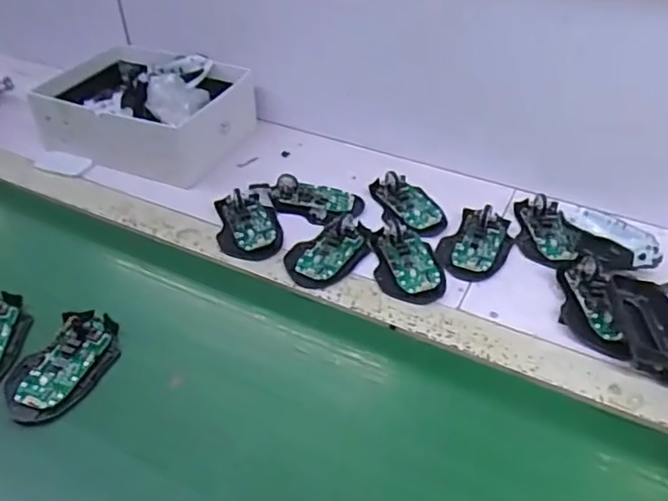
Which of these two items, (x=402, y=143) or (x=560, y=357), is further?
(x=402, y=143)

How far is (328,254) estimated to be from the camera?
65.0 centimetres

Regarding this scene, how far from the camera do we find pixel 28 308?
577 millimetres

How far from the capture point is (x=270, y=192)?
29.08 inches

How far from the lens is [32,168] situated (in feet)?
2.557

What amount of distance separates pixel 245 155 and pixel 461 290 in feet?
1.174

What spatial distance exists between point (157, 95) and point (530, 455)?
0.608 m

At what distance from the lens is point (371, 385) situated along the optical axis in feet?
1.711

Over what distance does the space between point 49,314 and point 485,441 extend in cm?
43.0

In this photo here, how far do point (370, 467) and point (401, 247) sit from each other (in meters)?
0.251

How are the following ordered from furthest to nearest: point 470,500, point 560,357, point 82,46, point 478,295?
point 82,46 → point 478,295 → point 560,357 → point 470,500

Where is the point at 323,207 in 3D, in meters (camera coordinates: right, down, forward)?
(-0.013, -0.053, 0.716)

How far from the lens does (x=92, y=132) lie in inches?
31.05

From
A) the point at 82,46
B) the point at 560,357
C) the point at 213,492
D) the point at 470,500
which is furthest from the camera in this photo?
the point at 82,46

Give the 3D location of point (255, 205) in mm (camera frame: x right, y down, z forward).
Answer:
(-96, -54, 712)

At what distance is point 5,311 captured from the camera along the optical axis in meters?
0.576

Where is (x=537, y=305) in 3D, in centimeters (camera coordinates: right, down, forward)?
(21.0, 5.6, 60.7)

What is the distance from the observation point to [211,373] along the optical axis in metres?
0.522

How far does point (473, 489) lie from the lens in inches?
19.97

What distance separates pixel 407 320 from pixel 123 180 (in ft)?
1.411

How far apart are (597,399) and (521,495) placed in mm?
107

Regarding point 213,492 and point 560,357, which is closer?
point 213,492
